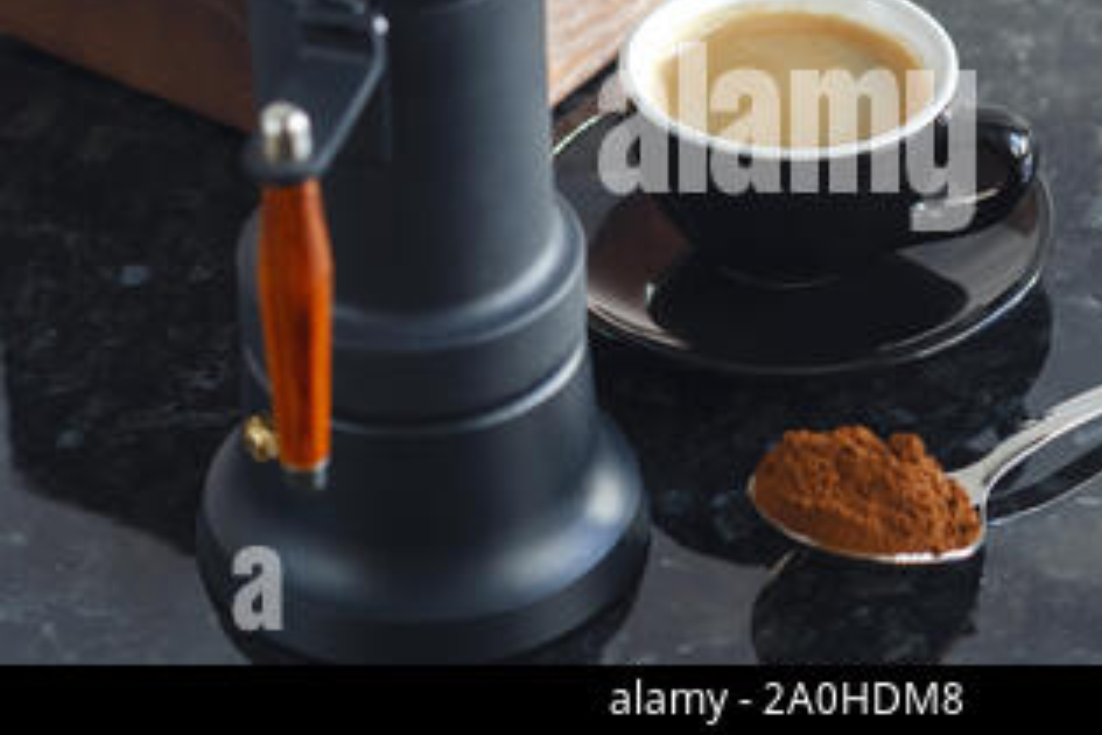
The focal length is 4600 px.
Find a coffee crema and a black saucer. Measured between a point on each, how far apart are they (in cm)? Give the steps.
Coffee crema: at (792, 78), depth: about 97.7 cm
Black saucer: at (809, 313), depth: about 96.3 cm
Gap in the image plane: about 4.9 cm
Depth gap = 97.7 - 96.3 = 1.4 cm
Total distance = sqrt(gap in the image plane^2 + depth gap^2) = sqrt(4.9^2 + 1.4^2) = 5.1 cm
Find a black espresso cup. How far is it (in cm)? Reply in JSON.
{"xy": [830, 180], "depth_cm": 93.5}
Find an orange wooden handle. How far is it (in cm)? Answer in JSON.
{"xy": [299, 323], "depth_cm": 82.3}
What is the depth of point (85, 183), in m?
1.015
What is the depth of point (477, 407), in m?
0.873
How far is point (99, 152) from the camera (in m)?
1.026
